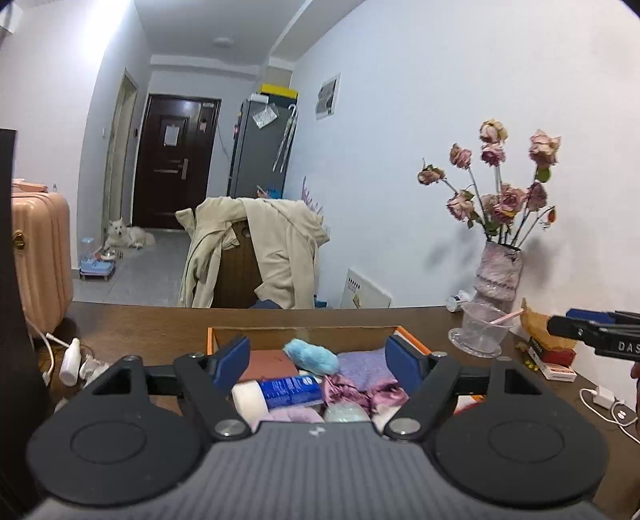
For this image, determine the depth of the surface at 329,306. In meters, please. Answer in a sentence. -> The scene depth at the surface at 329,306 is 1.89 m.
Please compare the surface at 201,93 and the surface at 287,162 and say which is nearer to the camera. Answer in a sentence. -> From the camera's viewpoint, the closer of the surface at 201,93 and the surface at 287,162 is the surface at 287,162.
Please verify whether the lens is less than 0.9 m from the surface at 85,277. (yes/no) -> no
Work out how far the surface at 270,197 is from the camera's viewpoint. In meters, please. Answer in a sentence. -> From the viewpoint of this photo, the surface at 270,197 is 2.88 m away.
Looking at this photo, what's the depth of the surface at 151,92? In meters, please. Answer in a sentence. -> Along the camera's viewing axis, the surface at 151,92 is 3.35 m out.
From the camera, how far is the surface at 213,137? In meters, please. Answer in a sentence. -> The z-distance from the camera to the surface at 213,137 is 3.99 m.
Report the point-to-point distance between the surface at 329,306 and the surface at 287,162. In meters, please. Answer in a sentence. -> The actual distance between the surface at 329,306 and the surface at 287,162 is close to 1.71 m.
